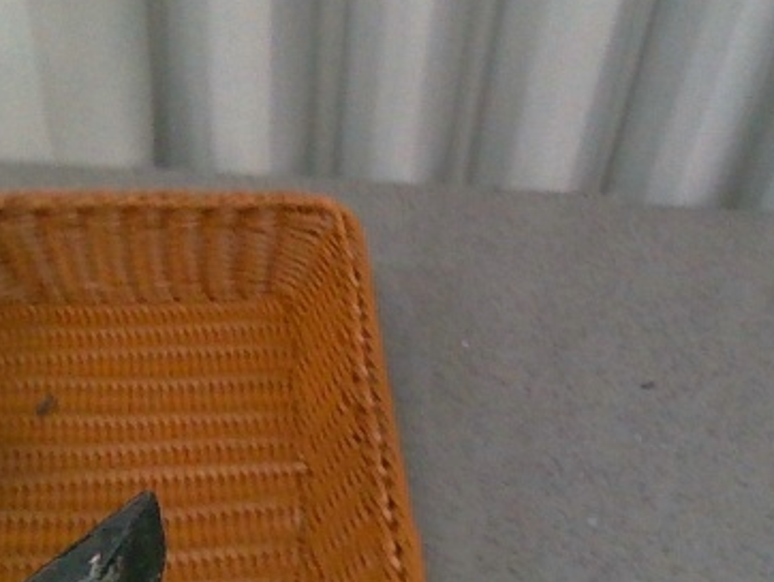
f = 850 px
Operator: if the hand moves 20 cm straight ahead, does it still fall short of the brown basket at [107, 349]
Answer in JSON.
Robot: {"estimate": true}
Operator: How far apart sideways are the gripper tips and the brown basket, and in what direction in cm? Answer in JSON. Use signs: + is right.
Robot: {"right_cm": -18.7}
